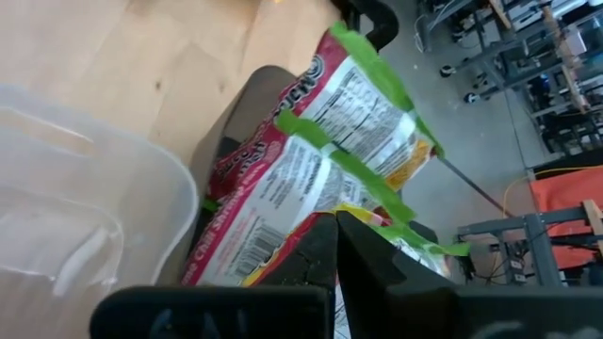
pixel (132, 42) or pixel (577, 82) farther away: pixel (577, 82)
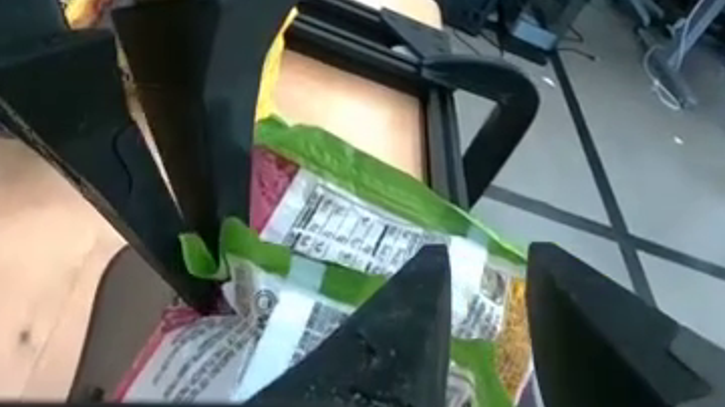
pixel (224, 226) or pixel (701, 91) farther away: pixel (701, 91)
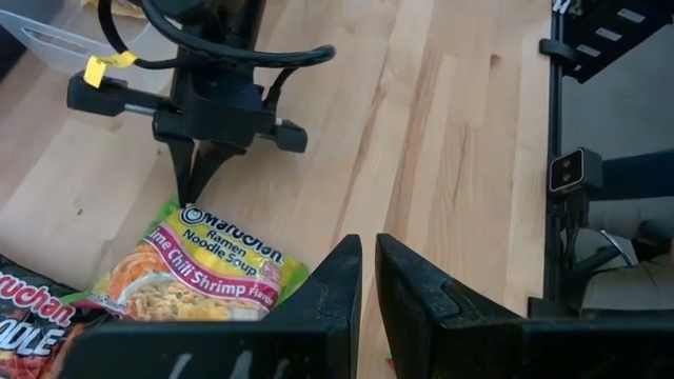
pixel (105, 102) or pixel (368, 294) farther away: pixel (368, 294)
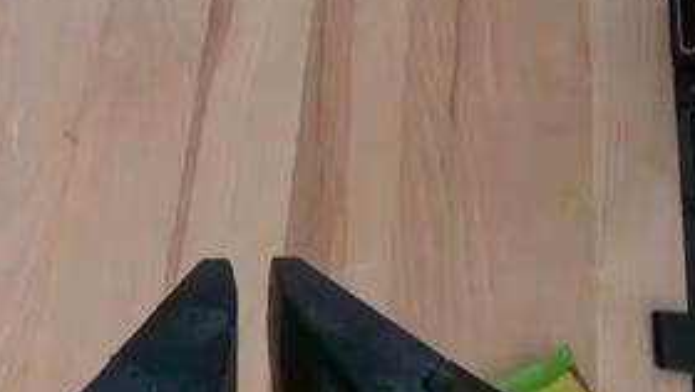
pixel (18, 241) or pixel (475, 241) farther away: pixel (475, 241)
